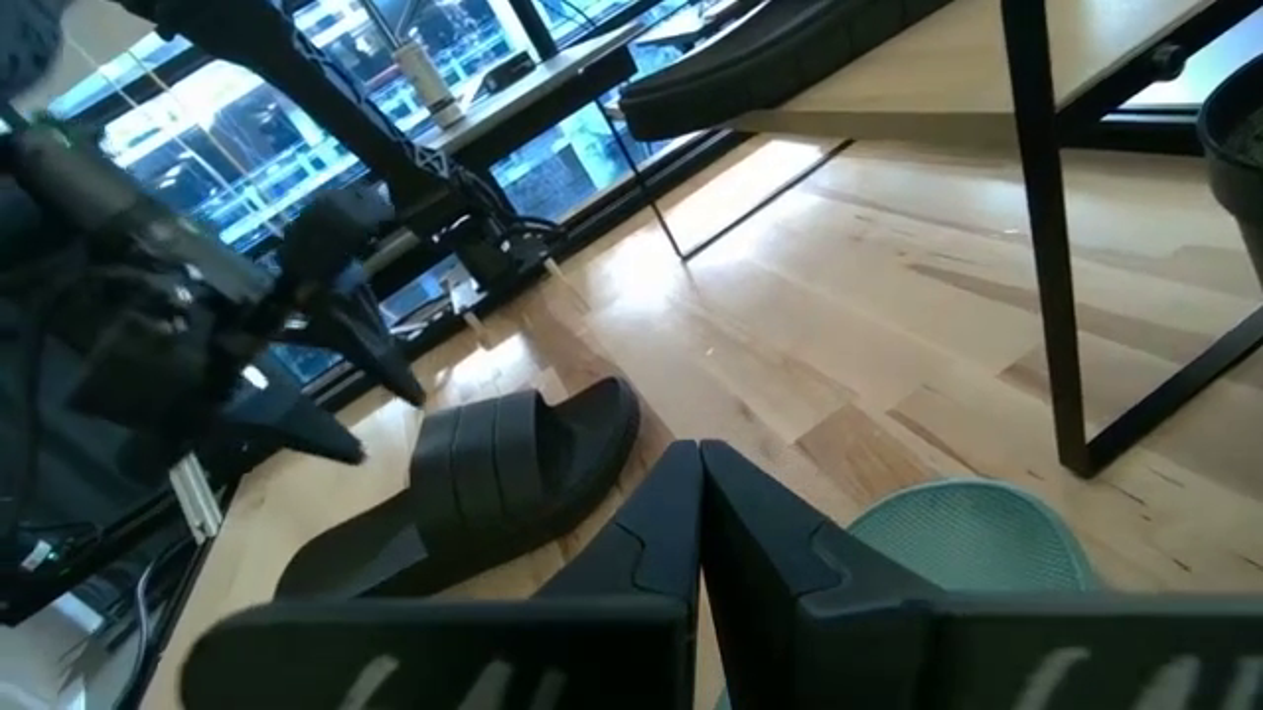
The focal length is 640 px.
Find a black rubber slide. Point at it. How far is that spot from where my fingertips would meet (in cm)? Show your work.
Where the fingertips would meet: pixel (705, 467), depth: about 10.9 cm
Black rubber slide: pixel (520, 460), depth: about 35.3 cm
Ahead = object depth - fingertip depth = 35.3 - 10.9 = 24.4 cm
Right of the fingertips: about -7.8 cm
Down from the fingertips: about 3.8 cm
Total distance = sqrt(ahead^2 + right^2 + down^2) = sqrt(24.4^2 + (-7.8)^2 + 3.8^2) = 25.9 cm
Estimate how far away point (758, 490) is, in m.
0.084
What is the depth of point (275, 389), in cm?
35.1
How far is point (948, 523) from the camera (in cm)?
22.1
